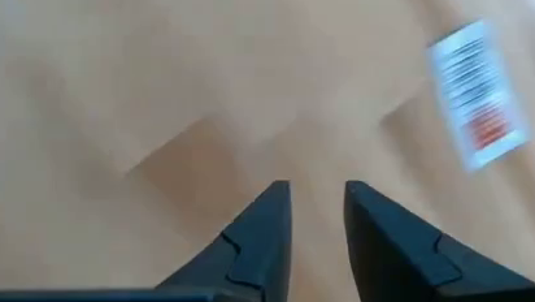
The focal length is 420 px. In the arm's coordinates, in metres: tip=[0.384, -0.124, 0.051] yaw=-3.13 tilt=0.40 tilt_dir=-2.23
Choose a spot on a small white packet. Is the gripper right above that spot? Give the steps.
Small white packet: at (478, 102)
Where the gripper would land: (271, 164)
Error right in the image ≈ 0.100 m
Error up in the image ≈ 0.025 m
Image right, in the arm's axes = (cos(yaw), sin(yaw)) = (cos(-3.13), sin(-3.13)) = (-1.000, -0.012)
Image up, in the arm's axes = (-sin(yaw), cos(yaw)) = (0.012, -1.000)
Move = error right × image right + error up × image up = 0.100 × (-1.000, -0.012) + 0.025 × (0.012, -1.000) = (-0.100, -0.026) m
New position = tip + move = (0.384, -0.124) + (-0.100, -0.026) = (0.284, -0.150) m
Distance to move = √((-0.100)² + (-0.026)²) = 0.103 m
Lined up (within 0.02 m)? 0.103 ≥ 0.02, so no
